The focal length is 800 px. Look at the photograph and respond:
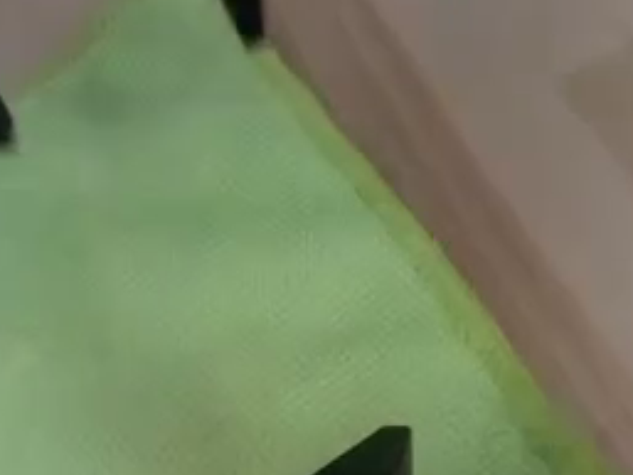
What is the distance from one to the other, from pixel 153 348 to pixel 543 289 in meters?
0.075

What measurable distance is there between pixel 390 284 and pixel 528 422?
3.7cm

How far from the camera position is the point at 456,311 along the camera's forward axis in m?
0.143

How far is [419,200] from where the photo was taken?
0.516ft

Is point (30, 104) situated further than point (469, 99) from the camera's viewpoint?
Yes

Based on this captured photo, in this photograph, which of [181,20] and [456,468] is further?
[181,20]

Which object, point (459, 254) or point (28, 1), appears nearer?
point (459, 254)

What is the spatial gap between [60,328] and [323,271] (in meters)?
0.054

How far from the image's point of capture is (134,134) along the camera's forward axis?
0.609 ft

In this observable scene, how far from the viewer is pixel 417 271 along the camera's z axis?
149 mm

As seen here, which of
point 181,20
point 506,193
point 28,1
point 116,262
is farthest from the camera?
point 28,1

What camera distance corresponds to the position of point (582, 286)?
0.454 ft

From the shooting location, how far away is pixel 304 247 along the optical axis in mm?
160

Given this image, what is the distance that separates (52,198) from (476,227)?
0.300ft

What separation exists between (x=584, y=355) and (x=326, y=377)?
4.7cm

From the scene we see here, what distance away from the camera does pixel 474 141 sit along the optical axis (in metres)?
0.160

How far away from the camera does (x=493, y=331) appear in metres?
0.139

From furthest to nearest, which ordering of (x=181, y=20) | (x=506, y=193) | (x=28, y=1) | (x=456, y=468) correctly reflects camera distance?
(x=28, y=1)
(x=181, y=20)
(x=506, y=193)
(x=456, y=468)

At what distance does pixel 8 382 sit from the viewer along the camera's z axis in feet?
0.549

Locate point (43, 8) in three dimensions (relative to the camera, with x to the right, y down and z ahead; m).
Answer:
(-0.064, -0.054, 0.216)

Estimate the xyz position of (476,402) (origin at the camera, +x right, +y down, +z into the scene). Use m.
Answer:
(0.028, 0.028, 0.134)

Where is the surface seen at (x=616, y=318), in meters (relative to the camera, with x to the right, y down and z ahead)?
(0.053, 0.014, 0.134)
